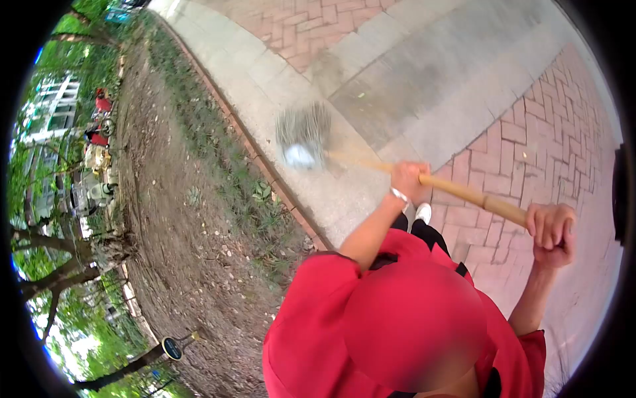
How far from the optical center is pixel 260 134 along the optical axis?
1.436 m

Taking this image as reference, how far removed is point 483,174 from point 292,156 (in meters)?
1.180

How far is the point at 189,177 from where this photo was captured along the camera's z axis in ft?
5.400

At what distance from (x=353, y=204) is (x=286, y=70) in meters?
1.074

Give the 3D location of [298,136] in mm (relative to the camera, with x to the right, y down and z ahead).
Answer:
(-106, -323, 1089)

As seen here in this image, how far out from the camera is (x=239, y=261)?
5.008 ft

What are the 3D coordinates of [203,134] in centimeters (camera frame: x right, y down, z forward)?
(-99.8, -53.2, 153.4)

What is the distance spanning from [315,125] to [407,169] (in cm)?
73.3

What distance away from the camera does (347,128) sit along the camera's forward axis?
3.917 feet

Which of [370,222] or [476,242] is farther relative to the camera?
[476,242]

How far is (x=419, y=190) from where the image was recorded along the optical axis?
0.408 meters

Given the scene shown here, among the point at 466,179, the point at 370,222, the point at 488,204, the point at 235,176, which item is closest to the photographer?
the point at 488,204

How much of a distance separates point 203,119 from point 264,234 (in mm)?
1175

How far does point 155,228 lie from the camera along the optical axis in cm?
184.6

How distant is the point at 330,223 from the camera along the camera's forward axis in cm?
133.2

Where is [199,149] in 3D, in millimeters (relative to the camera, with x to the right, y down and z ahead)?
(-1033, -402, 1550)

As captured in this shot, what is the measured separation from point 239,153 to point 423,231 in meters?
1.323

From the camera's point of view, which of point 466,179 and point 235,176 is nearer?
point 466,179

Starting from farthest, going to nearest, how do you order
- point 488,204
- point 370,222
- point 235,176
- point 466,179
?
point 235,176 > point 466,179 > point 370,222 > point 488,204

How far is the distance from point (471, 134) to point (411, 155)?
0.441 meters

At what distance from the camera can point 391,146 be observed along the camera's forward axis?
44.48 inches

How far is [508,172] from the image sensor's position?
2.843 ft
